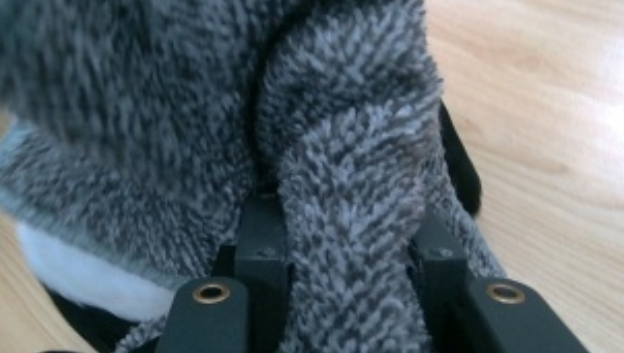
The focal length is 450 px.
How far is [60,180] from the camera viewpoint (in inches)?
4.18

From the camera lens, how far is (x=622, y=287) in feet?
0.615

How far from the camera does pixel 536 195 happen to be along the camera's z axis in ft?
0.708

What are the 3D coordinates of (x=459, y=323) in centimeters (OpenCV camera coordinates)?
(2.3, 2.3, 7.1)

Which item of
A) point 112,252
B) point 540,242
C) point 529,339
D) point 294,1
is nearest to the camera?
point 529,339

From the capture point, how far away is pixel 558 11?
0.939ft

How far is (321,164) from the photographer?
8.2 cm

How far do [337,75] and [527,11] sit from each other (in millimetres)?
259

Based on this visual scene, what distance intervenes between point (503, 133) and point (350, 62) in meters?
0.182

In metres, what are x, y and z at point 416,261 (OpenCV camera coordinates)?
(0.018, 0.015, 0.078)

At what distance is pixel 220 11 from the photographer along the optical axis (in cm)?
8.2

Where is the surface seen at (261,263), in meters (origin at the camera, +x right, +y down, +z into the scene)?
(-0.009, 0.015, 0.076)

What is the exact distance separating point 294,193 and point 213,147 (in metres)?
0.022

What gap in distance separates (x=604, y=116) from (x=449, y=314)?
0.213m

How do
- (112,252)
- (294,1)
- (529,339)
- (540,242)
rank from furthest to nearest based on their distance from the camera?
(540,242) → (112,252) → (294,1) → (529,339)

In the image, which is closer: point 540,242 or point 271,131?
point 271,131

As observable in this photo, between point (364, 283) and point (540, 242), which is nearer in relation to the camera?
point (364, 283)

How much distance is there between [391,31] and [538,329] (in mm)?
55

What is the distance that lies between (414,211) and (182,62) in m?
0.055

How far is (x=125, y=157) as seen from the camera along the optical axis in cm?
8.9

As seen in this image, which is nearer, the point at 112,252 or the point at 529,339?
the point at 529,339

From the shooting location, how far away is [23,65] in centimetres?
7.4

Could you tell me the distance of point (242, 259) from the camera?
0.076 m
